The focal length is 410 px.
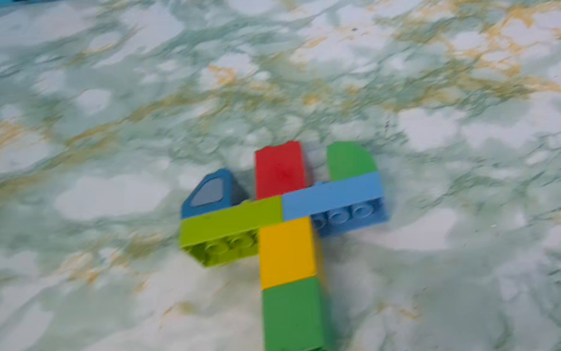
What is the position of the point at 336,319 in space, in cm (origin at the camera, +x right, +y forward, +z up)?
(3.5, 24.2, -8.2)

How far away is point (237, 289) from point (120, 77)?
0.24 metres

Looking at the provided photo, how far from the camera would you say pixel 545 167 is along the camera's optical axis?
25.4 centimetres

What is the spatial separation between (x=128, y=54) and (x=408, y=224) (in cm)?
31.7

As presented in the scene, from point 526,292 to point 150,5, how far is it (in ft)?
1.47

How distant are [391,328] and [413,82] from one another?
19.9cm

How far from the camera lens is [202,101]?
389 mm

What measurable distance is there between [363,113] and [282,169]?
0.10 meters

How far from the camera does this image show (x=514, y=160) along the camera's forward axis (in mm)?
264

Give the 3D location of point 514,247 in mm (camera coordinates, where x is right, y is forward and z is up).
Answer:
(150, 230, -43)

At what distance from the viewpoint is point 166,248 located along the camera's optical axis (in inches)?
12.26

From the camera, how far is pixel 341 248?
0.880ft

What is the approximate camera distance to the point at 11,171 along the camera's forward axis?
1.305ft

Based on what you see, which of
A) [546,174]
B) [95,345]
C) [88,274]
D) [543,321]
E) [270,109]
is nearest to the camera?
[543,321]

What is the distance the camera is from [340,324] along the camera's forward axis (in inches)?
9.44

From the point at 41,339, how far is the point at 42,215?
9.3cm

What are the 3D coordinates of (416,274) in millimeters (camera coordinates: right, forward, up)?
(86, 241, -58)

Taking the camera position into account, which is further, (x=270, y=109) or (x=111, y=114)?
(x=111, y=114)

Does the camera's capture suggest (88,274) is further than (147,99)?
No

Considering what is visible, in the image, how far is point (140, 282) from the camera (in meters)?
0.30

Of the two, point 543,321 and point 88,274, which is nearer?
point 543,321

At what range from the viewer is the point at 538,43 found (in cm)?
32.1

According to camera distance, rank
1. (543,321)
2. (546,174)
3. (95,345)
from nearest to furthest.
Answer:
(543,321), (546,174), (95,345)
